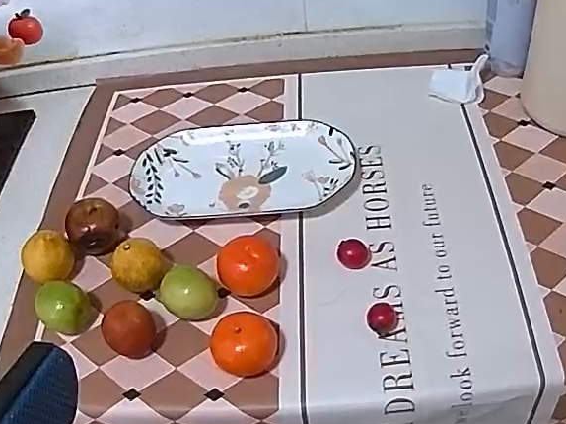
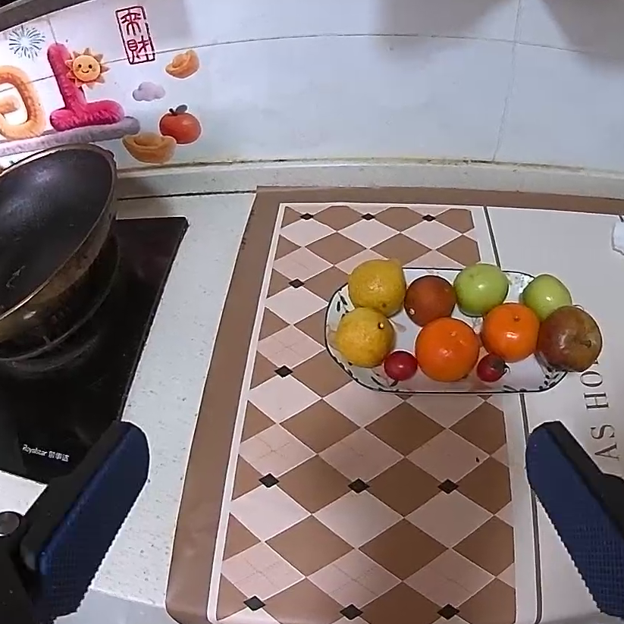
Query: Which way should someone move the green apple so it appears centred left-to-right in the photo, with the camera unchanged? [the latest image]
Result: Left.
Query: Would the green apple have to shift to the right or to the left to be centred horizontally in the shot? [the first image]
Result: Right.
